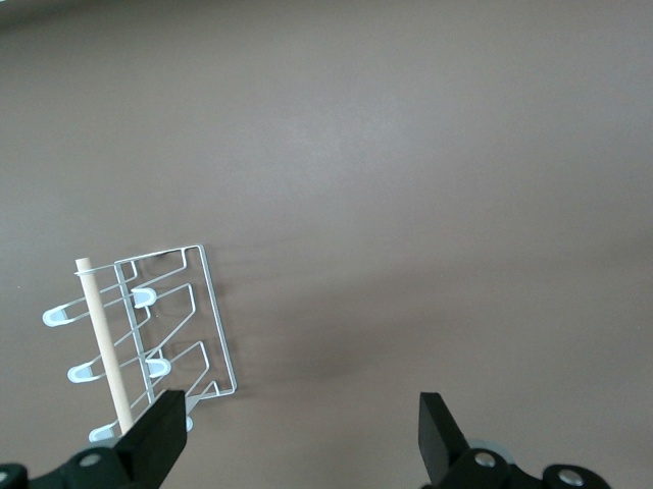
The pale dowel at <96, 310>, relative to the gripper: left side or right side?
left

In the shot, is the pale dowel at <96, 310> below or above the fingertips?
above

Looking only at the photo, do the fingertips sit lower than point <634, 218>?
yes

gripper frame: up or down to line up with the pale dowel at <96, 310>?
down

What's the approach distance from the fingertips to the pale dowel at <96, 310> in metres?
0.246 m

